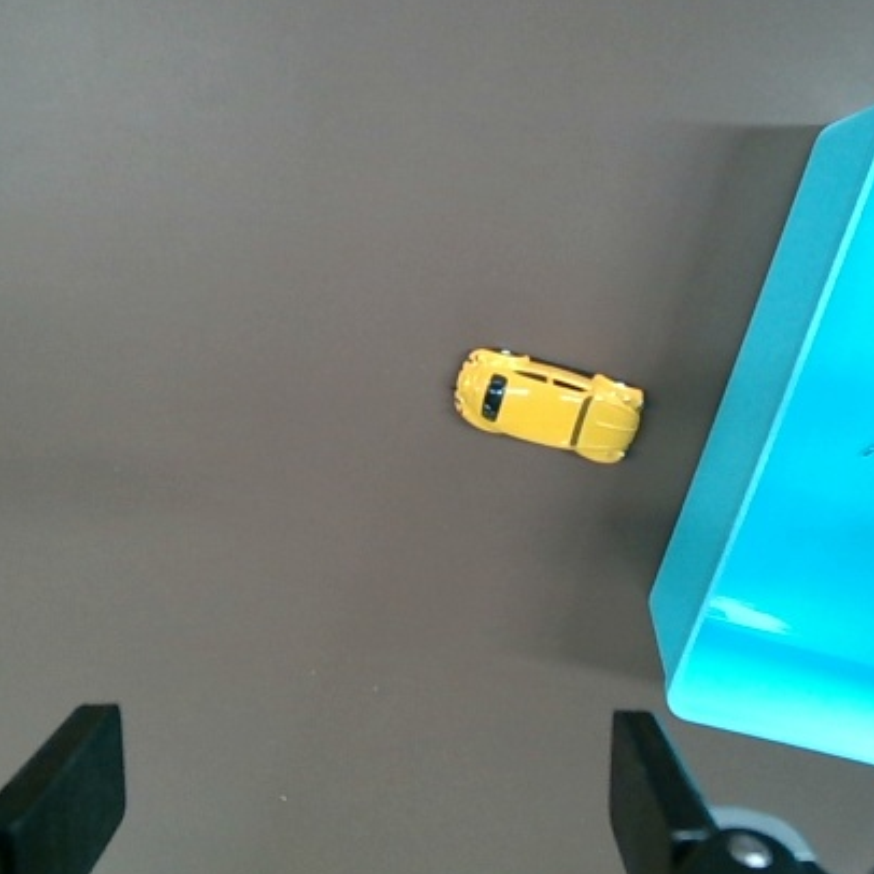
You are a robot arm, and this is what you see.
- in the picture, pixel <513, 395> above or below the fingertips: above
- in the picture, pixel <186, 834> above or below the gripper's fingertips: below
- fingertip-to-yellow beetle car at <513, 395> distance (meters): 0.308
